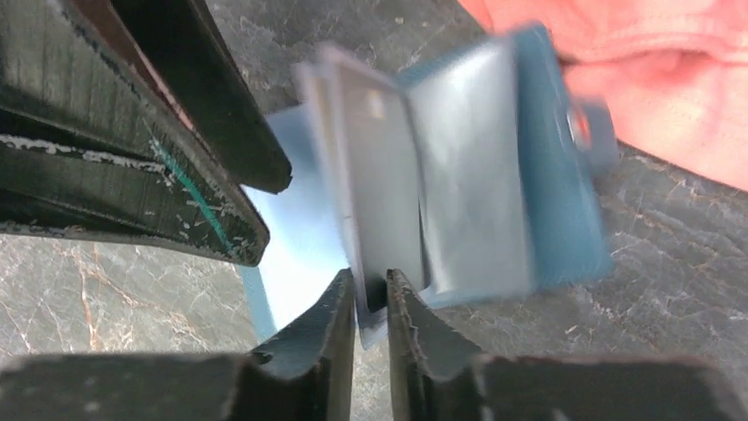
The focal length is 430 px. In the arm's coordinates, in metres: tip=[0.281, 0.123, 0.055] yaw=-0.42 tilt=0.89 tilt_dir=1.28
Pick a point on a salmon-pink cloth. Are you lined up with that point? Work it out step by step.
Salmon-pink cloth: pixel (688, 121)
Going straight down, the gripper lands at: (370, 277)
Gap right in the picture ≈ 0.121 m
Gap up in the picture ≈ 0.061 m
Picture right, in the arm's axes = (cos(yaw), sin(yaw)) = (cos(-0.42), sin(-0.42)) = (0.913, -0.408)
Picture up, in the arm's axes = (-sin(yaw), cos(yaw)) = (0.408, 0.913)
Move = gap right × picture right + gap up × picture up = 0.121 × (0.913, -0.408) + 0.061 × (0.408, 0.913) = (0.135, 0.006) m
Goal = tip + move = (0.281, 0.123) + (0.135, 0.006) = (0.416, 0.129) m
Distance to move = √(0.135² + 0.006²) = 0.135 m
Lined up (within 0.02 m)? 0.135 ≥ 0.02, so no
